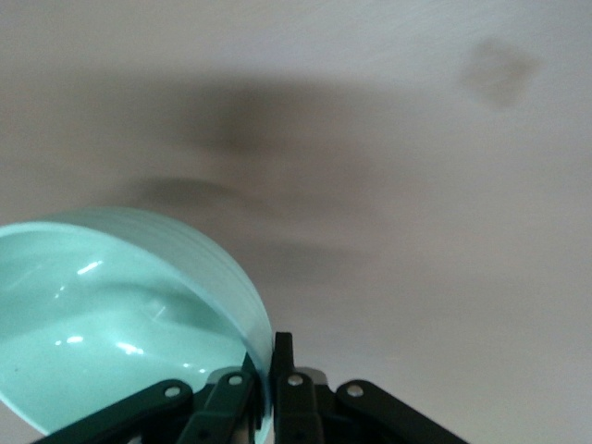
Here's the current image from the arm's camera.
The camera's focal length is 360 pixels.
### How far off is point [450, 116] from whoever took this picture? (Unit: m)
Its depth is about 0.182 m.

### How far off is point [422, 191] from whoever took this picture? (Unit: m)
Its depth is about 0.200 m.

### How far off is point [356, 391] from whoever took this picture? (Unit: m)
Its depth is about 0.109 m.

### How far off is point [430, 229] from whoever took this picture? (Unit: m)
Its depth is about 0.209 m.

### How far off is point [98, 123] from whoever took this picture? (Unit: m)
Its depth is about 0.199 m.

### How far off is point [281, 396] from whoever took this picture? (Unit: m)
Its depth is about 0.109 m.

